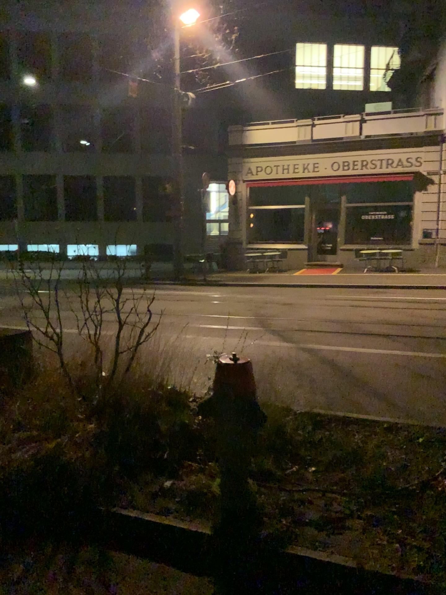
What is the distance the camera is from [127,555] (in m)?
2.33

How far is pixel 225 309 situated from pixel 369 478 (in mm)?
1484

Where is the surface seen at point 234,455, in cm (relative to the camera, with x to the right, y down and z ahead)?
(6, 81, 244)

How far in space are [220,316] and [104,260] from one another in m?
0.91

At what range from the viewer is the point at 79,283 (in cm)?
356

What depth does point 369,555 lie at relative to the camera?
7.05 ft

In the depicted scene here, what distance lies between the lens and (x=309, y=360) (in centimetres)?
352

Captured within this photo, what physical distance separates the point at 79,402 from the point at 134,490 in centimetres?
95

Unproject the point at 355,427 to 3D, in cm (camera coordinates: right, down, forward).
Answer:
(87, 90, 325)

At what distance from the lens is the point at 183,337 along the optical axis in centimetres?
368

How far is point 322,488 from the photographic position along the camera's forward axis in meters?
2.63

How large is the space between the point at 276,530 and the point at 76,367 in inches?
82.0

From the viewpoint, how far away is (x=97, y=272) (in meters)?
3.48

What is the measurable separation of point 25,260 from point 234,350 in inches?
60.9

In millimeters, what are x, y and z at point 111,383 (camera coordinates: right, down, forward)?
(-789, 660, 3537)

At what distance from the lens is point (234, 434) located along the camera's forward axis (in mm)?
2396

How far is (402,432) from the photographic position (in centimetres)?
314
